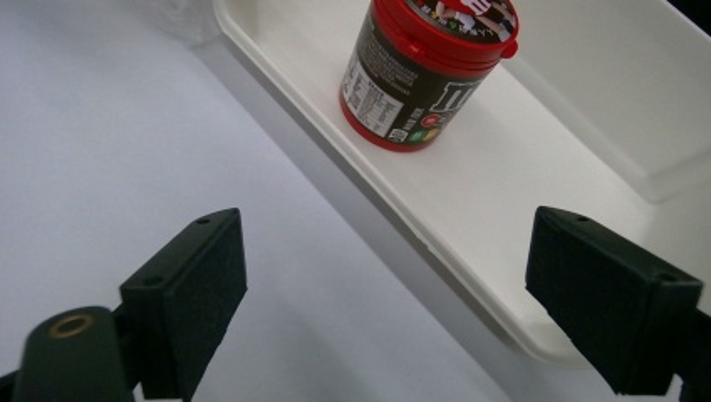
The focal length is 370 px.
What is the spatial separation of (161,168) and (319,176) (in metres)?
0.073

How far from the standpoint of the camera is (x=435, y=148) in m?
0.223

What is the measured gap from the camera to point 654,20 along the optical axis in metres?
0.229

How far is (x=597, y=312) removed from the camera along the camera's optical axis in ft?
0.246

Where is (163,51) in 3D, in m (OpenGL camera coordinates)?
(-0.102, 0.080, -0.193)

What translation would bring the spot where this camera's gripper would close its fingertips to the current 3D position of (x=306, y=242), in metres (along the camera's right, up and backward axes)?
(-0.032, -0.013, -0.059)

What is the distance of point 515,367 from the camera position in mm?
177

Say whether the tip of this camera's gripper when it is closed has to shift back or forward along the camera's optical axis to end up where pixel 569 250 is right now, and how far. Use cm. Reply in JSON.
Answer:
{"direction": "back", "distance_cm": 3.0}

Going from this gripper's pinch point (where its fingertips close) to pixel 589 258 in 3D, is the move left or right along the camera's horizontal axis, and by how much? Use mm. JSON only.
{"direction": "right", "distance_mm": 41}

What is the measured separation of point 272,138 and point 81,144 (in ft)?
0.274

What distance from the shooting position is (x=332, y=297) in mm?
163

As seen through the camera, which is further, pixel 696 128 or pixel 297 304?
pixel 696 128

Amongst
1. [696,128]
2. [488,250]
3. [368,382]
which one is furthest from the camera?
[696,128]

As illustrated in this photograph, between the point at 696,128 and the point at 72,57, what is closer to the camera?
the point at 72,57

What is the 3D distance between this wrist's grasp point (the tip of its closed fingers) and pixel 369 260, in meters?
0.069

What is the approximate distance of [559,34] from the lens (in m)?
0.264

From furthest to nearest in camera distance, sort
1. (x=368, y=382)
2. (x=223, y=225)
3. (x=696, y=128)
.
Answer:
(x=696, y=128)
(x=368, y=382)
(x=223, y=225)

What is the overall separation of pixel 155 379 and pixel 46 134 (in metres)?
0.145

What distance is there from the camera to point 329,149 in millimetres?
199

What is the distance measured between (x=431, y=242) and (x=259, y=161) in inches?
3.64

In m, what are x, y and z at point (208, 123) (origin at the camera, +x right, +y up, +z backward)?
(-0.073, 0.039, -0.183)

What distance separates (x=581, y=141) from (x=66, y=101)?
32.0 centimetres

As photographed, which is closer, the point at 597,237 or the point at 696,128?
the point at 597,237

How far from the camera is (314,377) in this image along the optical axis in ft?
0.480

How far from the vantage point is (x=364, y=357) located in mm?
156

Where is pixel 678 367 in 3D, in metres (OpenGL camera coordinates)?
(0.058, -0.030, -0.065)

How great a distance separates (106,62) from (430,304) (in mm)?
199
